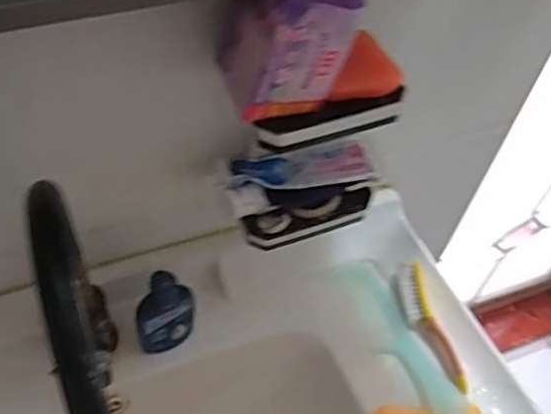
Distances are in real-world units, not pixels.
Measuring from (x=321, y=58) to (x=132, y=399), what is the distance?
446mm

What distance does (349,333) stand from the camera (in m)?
0.68

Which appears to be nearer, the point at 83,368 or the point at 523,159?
the point at 83,368

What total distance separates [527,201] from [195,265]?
3.749 feet

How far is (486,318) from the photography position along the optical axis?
5.730 ft

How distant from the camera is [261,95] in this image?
0.43 metres

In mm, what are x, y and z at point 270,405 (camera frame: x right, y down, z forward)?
(-7, 224, 672)

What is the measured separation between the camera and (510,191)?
155.8cm

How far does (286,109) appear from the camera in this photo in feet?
1.51

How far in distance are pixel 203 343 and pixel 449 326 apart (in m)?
0.28

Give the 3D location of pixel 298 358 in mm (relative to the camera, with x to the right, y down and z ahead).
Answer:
(25, 170, 674)

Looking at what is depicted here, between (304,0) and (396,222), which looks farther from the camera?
(396,222)

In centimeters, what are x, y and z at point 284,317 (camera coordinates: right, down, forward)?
(0.9, 12.6, 68.3)

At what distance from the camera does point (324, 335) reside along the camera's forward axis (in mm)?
669

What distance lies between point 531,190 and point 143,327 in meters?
1.24

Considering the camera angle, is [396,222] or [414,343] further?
[396,222]

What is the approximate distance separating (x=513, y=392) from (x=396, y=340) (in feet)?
0.41

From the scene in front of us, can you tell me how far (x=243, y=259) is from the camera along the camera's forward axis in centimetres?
68.9

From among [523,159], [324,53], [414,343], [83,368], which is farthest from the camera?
[523,159]

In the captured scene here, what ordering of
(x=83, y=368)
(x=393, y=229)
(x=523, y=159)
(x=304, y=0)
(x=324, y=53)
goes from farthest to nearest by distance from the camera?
(x=523, y=159)
(x=393, y=229)
(x=324, y=53)
(x=304, y=0)
(x=83, y=368)

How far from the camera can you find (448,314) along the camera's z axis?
68.6 centimetres

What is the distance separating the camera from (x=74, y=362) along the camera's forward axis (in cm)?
30.2

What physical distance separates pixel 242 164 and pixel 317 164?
0.266ft
